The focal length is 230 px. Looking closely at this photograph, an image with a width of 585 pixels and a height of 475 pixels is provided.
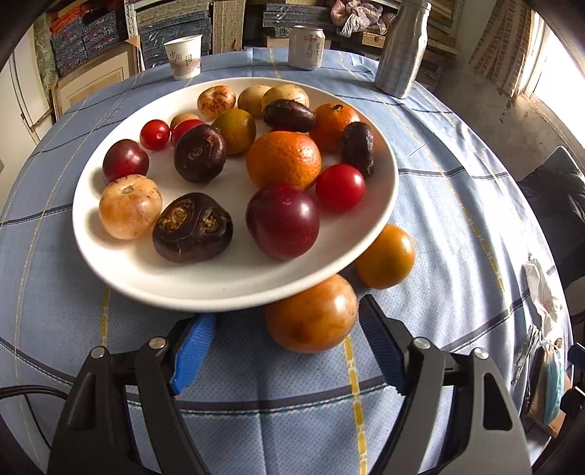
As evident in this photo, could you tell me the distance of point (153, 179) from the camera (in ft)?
0.502

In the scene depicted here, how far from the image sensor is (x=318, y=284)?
9.4 centimetres

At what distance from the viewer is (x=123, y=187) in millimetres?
106

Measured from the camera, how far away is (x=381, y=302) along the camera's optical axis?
129 millimetres

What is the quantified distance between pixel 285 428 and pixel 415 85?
1.886 feet

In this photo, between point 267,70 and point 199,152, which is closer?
point 199,152

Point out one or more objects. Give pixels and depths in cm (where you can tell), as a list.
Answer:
- white plate (110,256): 9.9 cm
- metal bottle (400,48)
- paper cup (183,57)
- can (306,48): 28.8 cm

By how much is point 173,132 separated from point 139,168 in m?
0.042

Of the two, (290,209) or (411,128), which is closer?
(290,209)

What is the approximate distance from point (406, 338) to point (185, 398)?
0.379 feet

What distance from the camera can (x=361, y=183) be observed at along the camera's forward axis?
130 millimetres

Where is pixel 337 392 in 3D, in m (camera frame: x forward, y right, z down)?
(0.101, 0.026, 0.083)

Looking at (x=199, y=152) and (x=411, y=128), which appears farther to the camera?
(x=411, y=128)

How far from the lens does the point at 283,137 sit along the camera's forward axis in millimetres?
122

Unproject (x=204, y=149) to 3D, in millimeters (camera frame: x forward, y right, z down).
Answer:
(135, -57, -61)

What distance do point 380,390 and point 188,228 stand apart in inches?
5.48

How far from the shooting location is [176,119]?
0.164m

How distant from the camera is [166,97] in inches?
7.23
